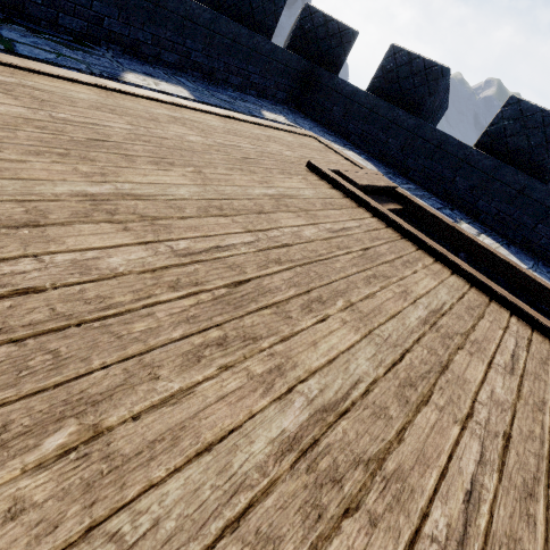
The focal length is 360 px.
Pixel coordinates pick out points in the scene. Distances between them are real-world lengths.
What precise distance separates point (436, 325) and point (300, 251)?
1003 millimetres

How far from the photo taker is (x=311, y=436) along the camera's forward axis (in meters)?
1.28

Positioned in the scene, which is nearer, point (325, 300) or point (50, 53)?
point (325, 300)

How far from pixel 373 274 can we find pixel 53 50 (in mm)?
3920

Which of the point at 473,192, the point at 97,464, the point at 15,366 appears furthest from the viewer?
the point at 473,192

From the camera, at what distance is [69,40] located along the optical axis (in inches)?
166

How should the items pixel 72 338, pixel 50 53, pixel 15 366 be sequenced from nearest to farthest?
1. pixel 15 366
2. pixel 72 338
3. pixel 50 53

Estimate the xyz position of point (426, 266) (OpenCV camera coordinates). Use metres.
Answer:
(1.36, -0.09, 3.32)

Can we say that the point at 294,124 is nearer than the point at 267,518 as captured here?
No

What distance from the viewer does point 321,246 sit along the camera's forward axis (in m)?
2.61

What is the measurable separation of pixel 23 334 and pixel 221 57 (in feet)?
21.2

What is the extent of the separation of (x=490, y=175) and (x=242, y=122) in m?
4.43

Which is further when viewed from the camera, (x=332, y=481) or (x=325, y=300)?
(x=325, y=300)

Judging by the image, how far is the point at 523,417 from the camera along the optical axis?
2.00 meters

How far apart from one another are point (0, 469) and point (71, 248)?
2.88 feet

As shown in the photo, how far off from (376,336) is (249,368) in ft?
2.84

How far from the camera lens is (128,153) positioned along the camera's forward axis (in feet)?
7.98

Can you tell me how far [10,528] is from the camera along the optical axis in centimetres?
76

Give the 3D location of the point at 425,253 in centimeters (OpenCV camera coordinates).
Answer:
(146, -22, 359)

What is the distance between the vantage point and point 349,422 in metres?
1.41

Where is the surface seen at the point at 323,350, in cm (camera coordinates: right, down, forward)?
(22, 34, 168)

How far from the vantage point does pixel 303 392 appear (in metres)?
1.43

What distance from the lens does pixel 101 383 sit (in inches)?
42.6
